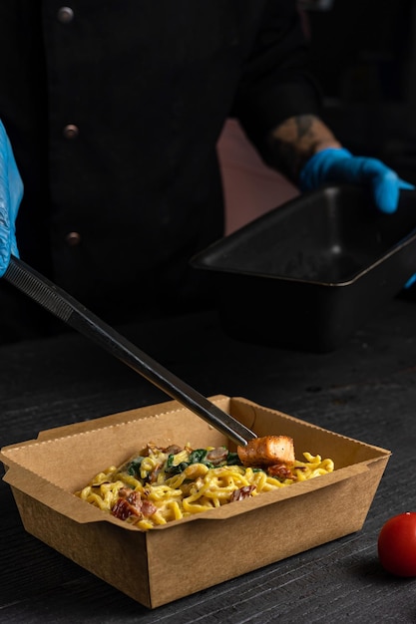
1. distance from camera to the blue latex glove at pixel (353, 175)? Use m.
About 1.26 m.
